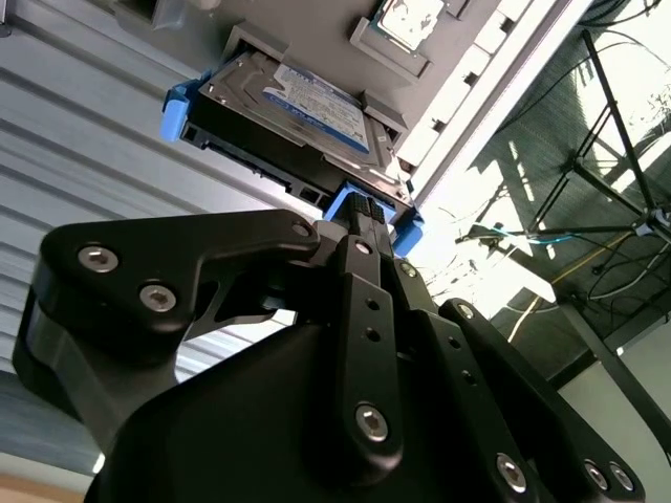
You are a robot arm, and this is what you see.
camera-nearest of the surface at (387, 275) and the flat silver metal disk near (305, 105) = surface at (387, 275)
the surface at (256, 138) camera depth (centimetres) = 16.7
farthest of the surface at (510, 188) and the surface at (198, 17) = surface at (510, 188)
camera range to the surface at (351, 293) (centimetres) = 9.4
